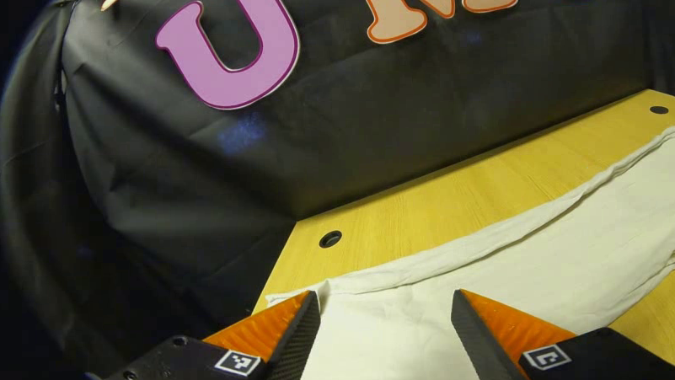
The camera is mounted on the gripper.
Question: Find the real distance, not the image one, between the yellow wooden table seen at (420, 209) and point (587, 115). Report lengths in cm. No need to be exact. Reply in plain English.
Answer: The Euclidean distance from the yellow wooden table seen at (420, 209) to point (587, 115) measures 50 centimeters.

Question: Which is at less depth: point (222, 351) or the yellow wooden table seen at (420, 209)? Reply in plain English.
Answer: Of point (222, 351) and the yellow wooden table seen at (420, 209), the lower depth value goes to point (222, 351).

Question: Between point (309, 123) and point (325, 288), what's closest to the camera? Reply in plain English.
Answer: Of point (309, 123) and point (325, 288), the shallower in depth is point (325, 288).

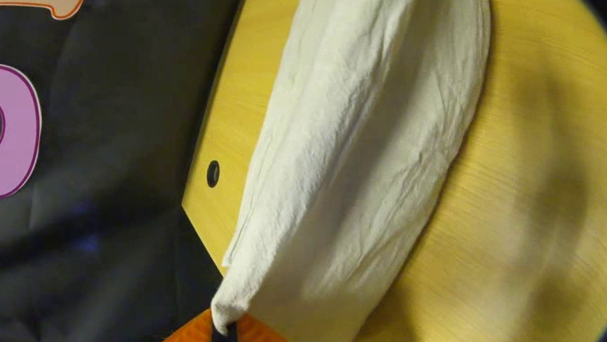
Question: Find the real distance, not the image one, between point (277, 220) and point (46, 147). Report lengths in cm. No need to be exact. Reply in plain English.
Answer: The Euclidean distance from point (277, 220) to point (46, 147) measures 48 centimeters.

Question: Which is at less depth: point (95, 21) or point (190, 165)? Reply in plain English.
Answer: Of point (95, 21) and point (190, 165), the lower depth value goes to point (95, 21).

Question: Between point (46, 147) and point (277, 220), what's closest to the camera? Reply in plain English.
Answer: Of point (46, 147) and point (277, 220), the shallower in depth is point (277, 220).

